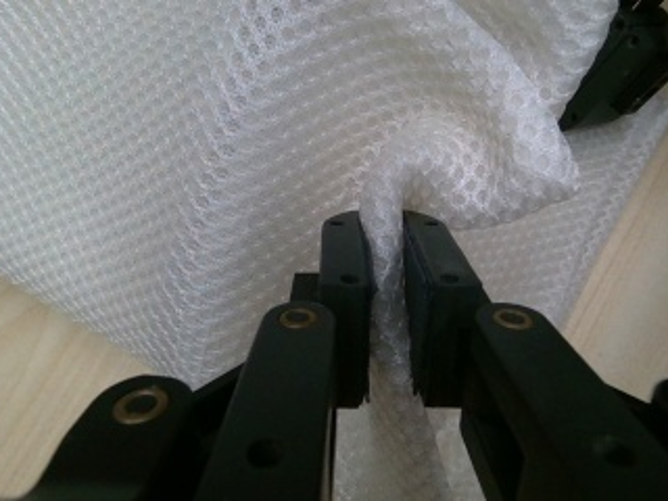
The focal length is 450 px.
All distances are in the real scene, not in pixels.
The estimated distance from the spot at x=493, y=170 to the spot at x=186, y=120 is 8.6 centimetres.
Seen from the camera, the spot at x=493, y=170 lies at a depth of 10.3 centimetres.
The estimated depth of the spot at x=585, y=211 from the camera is 14.7 centimetres.
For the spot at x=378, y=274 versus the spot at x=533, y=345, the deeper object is the spot at x=378, y=274.
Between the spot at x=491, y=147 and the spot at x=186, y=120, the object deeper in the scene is the spot at x=186, y=120.
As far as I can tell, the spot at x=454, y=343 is 7.8 centimetres from the camera.
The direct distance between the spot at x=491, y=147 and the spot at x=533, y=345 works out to 5.4 centimetres.
